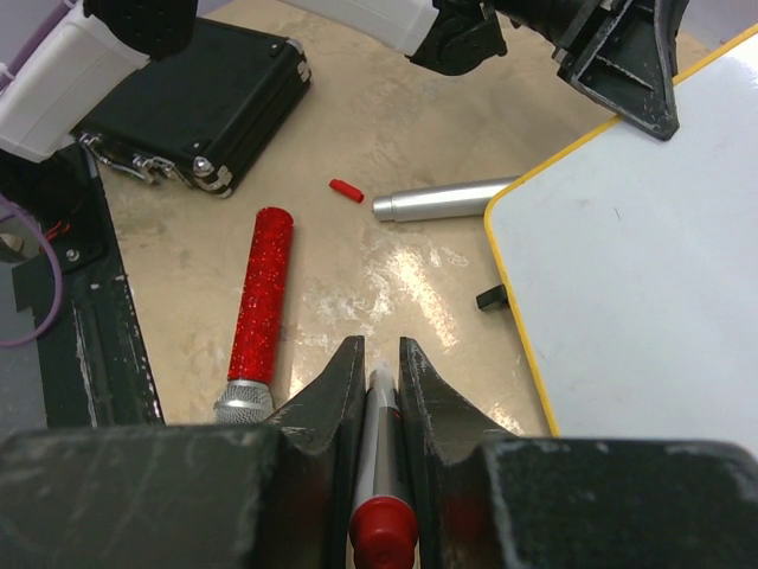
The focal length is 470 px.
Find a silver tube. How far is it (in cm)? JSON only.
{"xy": [467, 198], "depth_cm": 45.9}
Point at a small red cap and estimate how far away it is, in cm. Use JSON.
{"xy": [383, 526], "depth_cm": 7.8}
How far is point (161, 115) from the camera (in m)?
0.537
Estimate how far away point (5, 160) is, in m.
0.468
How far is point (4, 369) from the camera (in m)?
0.498
